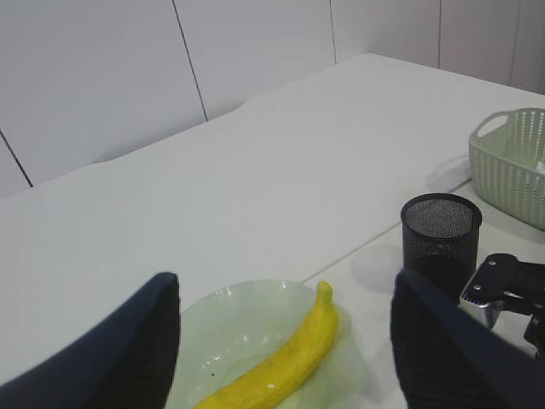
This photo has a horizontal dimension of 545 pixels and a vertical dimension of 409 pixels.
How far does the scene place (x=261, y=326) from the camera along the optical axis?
521 millimetres

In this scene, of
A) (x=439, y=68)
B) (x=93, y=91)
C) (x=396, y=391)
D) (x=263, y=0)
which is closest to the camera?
(x=396, y=391)

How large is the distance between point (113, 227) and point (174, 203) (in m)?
0.106

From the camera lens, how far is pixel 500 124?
0.690 metres

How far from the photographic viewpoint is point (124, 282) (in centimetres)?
65.0

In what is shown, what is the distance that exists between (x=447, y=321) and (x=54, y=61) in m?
0.921

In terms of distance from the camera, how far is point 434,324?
9.2 centimetres

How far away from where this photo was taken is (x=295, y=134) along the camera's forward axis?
92.6 cm

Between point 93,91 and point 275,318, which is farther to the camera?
point 93,91

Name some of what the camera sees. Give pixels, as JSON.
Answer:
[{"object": "pen holder", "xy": [441, 232]}]

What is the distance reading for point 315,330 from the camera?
1.511 feet

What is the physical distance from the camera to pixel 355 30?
1.187 metres

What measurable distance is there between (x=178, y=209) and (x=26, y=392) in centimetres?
71.4

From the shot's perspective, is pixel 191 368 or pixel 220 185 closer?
pixel 191 368

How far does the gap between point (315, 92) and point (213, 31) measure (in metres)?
0.278

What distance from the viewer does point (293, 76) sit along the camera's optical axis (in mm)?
1147

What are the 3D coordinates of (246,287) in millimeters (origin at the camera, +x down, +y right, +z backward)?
(96, -30, -526)

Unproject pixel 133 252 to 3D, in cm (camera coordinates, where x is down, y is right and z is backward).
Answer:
(7.4, -21.3, -69.9)
